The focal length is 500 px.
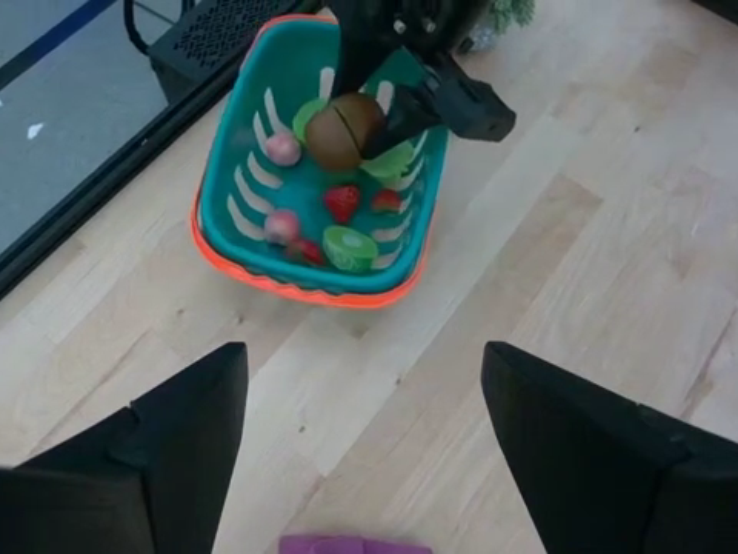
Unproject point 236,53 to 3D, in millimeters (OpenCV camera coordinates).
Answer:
(-130, -218, 475)

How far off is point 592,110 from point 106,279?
491 millimetres

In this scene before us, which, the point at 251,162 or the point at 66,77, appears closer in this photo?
the point at 251,162

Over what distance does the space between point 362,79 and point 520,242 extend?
20.0 centimetres

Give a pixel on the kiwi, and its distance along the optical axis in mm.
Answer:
[345, 130], 376 mm

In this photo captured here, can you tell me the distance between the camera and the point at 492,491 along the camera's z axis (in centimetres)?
38.3

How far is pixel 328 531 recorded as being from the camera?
36.0 cm

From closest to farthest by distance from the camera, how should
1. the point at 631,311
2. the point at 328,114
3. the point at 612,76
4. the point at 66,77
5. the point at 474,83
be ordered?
the point at 474,83, the point at 328,114, the point at 631,311, the point at 612,76, the point at 66,77

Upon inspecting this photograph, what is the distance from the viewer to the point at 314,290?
337mm

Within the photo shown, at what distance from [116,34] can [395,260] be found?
5.275 feet

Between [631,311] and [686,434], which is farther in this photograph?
[631,311]

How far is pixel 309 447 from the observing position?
379 millimetres

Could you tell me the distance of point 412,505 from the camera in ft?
1.225

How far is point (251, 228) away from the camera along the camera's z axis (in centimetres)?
41.4

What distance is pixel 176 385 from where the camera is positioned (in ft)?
0.261

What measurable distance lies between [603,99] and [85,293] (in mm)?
529

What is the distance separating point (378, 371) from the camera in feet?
1.328

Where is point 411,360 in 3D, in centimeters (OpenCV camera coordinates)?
(3.3, 6.9, 41.1)
